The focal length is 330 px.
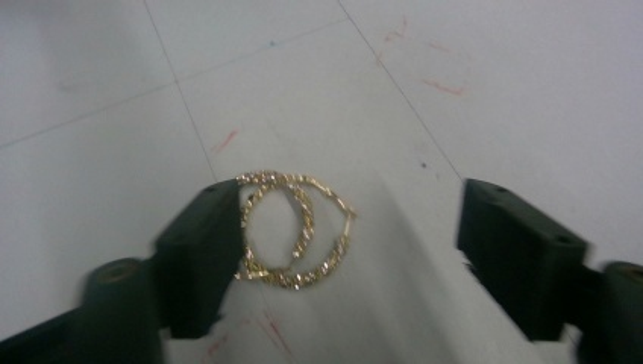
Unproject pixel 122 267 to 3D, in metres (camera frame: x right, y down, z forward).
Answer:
(-0.038, 0.016, 0.062)

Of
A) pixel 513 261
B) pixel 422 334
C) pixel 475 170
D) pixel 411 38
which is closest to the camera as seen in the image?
pixel 513 261

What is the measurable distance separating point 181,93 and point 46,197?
0.069 meters

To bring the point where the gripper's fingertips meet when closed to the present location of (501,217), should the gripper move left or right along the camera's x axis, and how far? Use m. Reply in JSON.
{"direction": "right", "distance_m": 0.033}

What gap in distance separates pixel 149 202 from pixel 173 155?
0.86 inches

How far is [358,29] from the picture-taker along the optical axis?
166mm

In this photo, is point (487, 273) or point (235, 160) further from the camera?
point (235, 160)

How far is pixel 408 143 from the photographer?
5.63 inches

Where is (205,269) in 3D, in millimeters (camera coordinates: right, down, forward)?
(-24, 18, 67)

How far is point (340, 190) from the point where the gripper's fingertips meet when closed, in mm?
23

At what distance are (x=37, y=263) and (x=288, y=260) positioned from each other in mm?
95

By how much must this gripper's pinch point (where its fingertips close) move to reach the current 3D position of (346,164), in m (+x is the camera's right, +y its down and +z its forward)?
(0.002, -0.014, 0.027)

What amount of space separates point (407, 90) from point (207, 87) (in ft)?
0.304

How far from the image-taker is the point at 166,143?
14.2 cm

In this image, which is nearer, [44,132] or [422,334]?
[422,334]

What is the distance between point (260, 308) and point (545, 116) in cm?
14.8

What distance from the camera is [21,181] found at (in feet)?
0.444

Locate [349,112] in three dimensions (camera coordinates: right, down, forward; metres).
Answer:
(0.013, -0.031, 0.148)

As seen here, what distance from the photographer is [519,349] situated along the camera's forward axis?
114mm

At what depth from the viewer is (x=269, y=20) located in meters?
0.167

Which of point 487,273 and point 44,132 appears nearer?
point 487,273

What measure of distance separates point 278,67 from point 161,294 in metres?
0.121

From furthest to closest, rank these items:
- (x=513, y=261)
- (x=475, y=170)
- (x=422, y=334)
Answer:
(x=475, y=170) > (x=422, y=334) > (x=513, y=261)

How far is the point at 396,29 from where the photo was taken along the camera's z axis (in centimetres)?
16.6

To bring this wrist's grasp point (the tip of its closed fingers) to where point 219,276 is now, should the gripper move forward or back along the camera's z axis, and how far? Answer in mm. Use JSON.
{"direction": "back", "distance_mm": 38}

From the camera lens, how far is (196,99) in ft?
0.492

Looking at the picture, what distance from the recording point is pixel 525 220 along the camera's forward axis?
70mm
